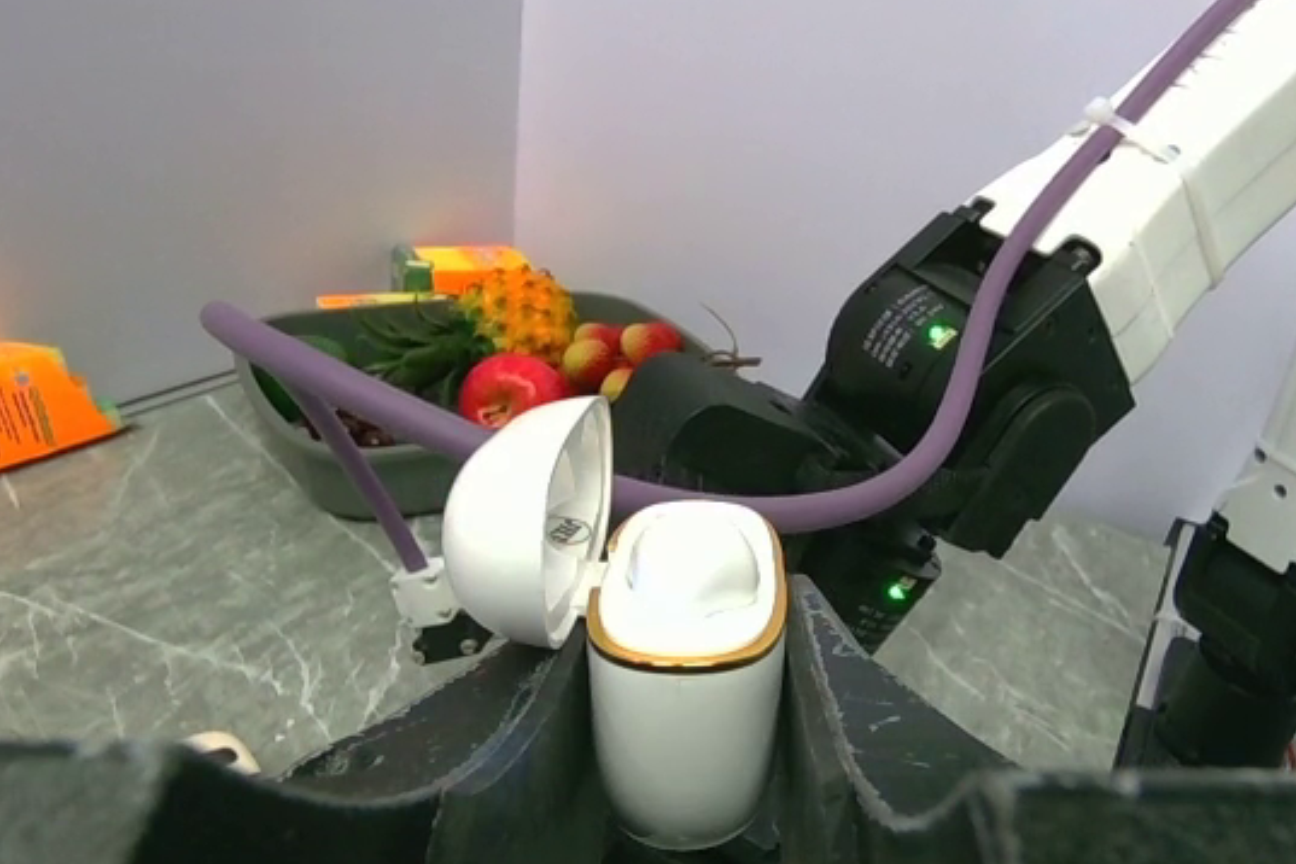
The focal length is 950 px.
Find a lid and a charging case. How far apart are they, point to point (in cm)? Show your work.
Lid: at (527, 515), depth ≈ 10.5 cm
Charging case: at (681, 606), depth ≈ 10.1 cm
Difference in the image plane ≈ 2.0 cm
Depth difference = 10.5 - 10.1 = 0.4 cm
Total distance = sqrt(difference in the image plane^2 + depth difference^2) = sqrt(2.0^2 + 0.4^2) = 2.0 cm
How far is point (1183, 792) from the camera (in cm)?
3.4
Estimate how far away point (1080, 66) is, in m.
0.693
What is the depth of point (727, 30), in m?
0.813
